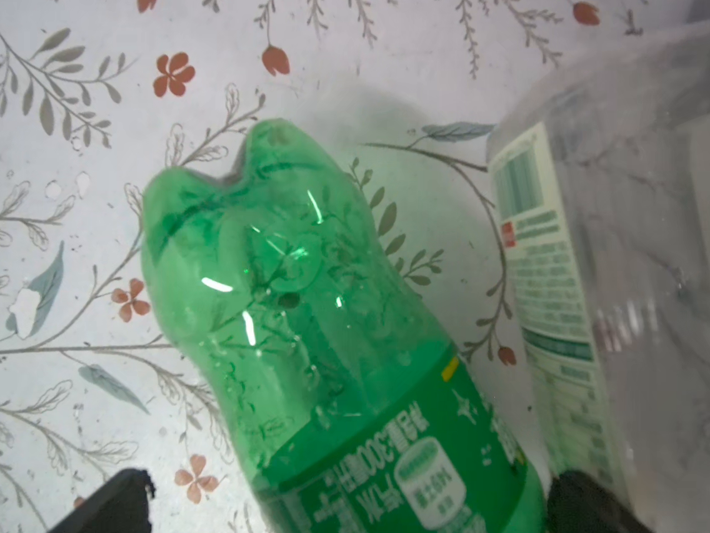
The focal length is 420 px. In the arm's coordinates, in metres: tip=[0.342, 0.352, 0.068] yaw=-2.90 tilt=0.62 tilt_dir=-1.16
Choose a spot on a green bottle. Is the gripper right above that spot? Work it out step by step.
Green bottle: pixel (387, 470)
Where the gripper would land: (348, 495)
Error right in the picture ≈ 0.009 m
Error up in the picture ≈ 0.010 m
Picture right, in the arm's axes = (cos(yaw), sin(yaw)) = (cos(-2.90), sin(-2.90)) = (-0.971, -0.239)
Picture up, in the arm's axes = (-sin(yaw), cos(yaw)) = (0.239, -0.971)
Move = error right × picture right + error up × picture up = 0.009 × (-0.971, -0.239) + 0.010 × (0.239, -0.971) = (-0.006, -0.012) m
New position = tip + move = (0.342, 0.352) + (-0.006, -0.012) = (0.336, 0.340) m
Distance to move = √((-0.006)² + (-0.012)²) = 0.013 m
Lined up (within 0.02 m)? 0.013 < 0.02, so yes
